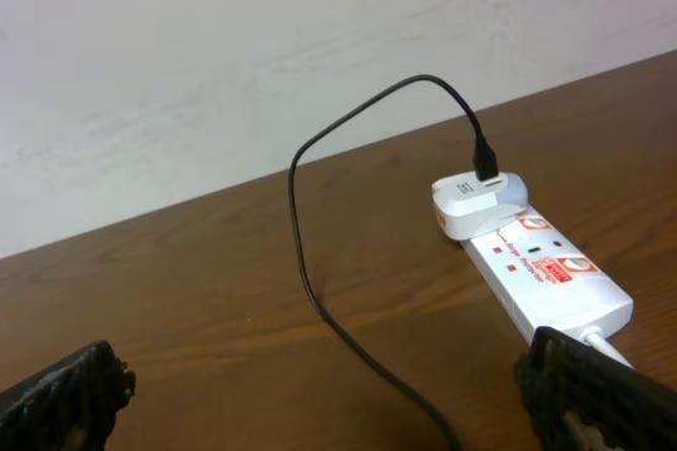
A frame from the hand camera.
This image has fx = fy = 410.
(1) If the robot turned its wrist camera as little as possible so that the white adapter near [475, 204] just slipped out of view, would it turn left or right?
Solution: Left.
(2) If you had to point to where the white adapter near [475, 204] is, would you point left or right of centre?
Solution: Right.
